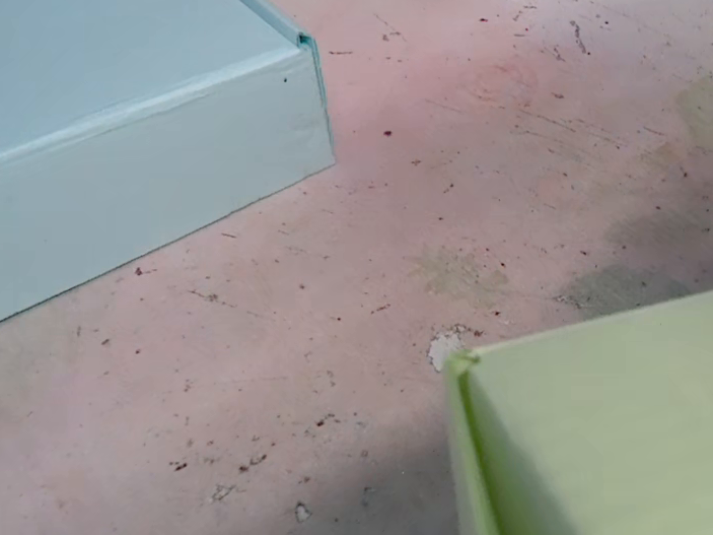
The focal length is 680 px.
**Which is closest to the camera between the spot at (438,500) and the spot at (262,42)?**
the spot at (438,500)

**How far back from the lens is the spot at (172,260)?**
0.249 m

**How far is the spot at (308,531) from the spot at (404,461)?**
0.029 m

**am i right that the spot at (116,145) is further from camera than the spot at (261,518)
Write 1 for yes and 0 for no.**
1

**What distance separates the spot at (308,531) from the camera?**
0.174 m

